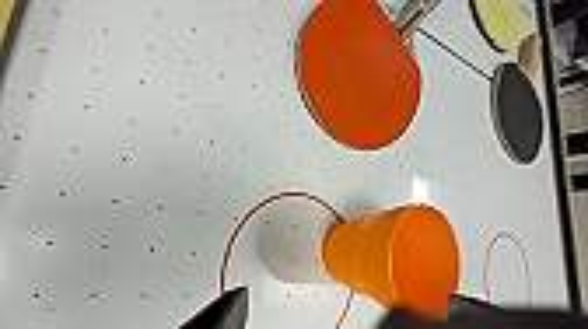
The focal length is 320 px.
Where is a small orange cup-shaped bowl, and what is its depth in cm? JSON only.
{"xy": [390, 250], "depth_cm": 19.9}
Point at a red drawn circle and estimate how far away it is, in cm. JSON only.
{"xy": [281, 194], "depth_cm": 25.4}
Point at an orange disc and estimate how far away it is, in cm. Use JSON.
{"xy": [358, 68], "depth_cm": 31.3}
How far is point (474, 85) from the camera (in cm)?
45.5
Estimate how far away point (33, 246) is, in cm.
16.6
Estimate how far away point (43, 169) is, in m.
0.173
